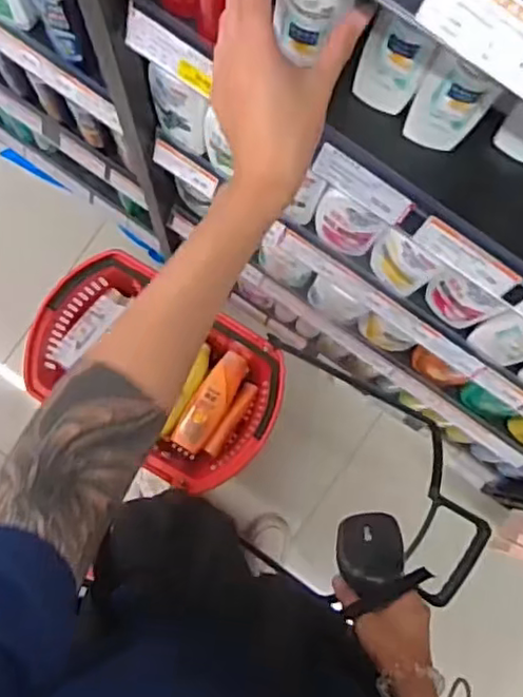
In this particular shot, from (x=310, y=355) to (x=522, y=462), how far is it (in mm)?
491

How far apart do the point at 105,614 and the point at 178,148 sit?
0.573m

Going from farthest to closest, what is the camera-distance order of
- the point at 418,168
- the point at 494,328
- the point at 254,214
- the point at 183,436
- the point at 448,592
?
the point at 183,436 → the point at 448,592 → the point at 494,328 → the point at 418,168 → the point at 254,214

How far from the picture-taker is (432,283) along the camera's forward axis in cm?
84.2

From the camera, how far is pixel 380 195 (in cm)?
61.9

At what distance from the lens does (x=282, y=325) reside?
1.475m

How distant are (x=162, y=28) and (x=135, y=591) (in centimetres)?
50.7

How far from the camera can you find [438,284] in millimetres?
828

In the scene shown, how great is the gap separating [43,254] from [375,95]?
1.448 meters

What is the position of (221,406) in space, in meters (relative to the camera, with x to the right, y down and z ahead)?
(-0.080, 0.118, 1.339)

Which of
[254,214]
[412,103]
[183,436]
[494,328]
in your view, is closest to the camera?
[254,214]

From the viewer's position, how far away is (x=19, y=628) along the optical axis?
0.939ft

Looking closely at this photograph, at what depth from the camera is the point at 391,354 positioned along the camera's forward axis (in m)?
1.155

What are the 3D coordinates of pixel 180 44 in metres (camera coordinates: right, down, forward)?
(-0.073, -0.266, 0.612)

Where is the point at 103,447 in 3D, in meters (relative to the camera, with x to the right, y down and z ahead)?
(-0.095, 0.060, 0.392)

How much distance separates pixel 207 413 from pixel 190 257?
90.3 centimetres

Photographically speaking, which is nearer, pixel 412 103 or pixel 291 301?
pixel 412 103

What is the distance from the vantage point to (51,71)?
2.982 ft

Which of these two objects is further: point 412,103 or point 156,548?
point 156,548

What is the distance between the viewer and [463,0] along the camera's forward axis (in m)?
0.369

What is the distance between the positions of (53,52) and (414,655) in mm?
807

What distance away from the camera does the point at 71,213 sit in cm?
182.3
